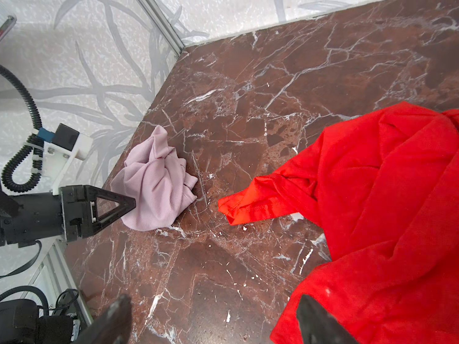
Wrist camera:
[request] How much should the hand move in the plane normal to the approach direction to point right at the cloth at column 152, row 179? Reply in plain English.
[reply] In the end effector's frame, pointing the fingers straight at the cloth at column 152, row 179 calls for a shift of 10.3 centimetres to the left and 7.3 centimetres down.
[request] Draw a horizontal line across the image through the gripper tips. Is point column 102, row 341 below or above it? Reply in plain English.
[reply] Point column 102, row 341 appears below the gripper tips in the image.
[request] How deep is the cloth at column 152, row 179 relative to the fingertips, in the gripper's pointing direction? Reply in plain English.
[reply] About 27.9 centimetres, forward only.
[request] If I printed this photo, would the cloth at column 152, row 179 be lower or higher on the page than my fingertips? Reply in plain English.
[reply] The cloth at column 152, row 179 is higher in the photo.
